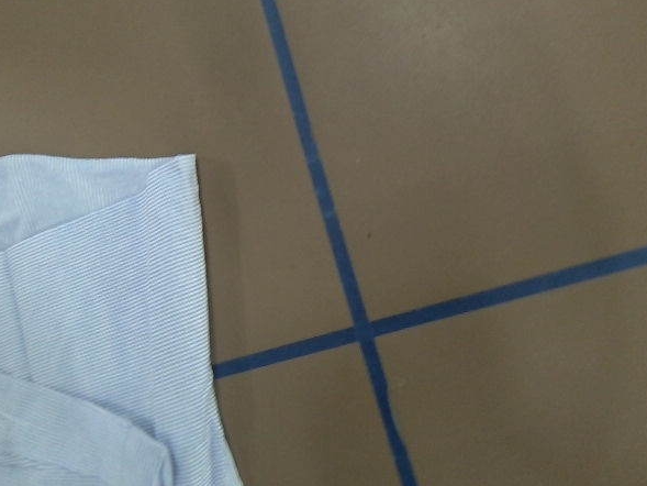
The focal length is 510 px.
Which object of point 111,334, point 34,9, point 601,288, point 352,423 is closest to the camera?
point 601,288

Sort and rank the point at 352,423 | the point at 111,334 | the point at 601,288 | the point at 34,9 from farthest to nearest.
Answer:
the point at 34,9, the point at 111,334, the point at 352,423, the point at 601,288

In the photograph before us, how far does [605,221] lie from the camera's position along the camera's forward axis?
287 millimetres

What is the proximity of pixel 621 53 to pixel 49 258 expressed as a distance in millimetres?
399

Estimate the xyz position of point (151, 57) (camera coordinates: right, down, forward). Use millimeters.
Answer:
(-123, -132, 364)

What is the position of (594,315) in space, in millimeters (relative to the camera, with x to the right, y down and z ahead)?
(154, 41, 286)

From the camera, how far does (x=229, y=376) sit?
340mm

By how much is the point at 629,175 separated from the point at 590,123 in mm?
37

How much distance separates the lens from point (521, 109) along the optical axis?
30.0 cm

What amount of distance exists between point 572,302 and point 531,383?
5.2 cm

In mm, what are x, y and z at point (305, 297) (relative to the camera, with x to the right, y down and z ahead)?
(-11, 35, 329)

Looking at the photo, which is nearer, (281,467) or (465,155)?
(465,155)

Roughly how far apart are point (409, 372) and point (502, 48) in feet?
0.669

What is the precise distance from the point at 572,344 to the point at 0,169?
0.417 m

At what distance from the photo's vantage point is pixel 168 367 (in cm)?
33.3

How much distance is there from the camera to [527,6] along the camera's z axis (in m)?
0.301

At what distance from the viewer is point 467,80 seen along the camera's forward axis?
1.012ft

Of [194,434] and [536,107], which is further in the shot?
[194,434]

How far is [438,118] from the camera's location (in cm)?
31.2

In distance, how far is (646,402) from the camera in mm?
278

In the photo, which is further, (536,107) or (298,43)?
(298,43)

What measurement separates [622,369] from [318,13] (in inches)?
11.23

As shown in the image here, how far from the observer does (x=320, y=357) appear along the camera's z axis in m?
0.325
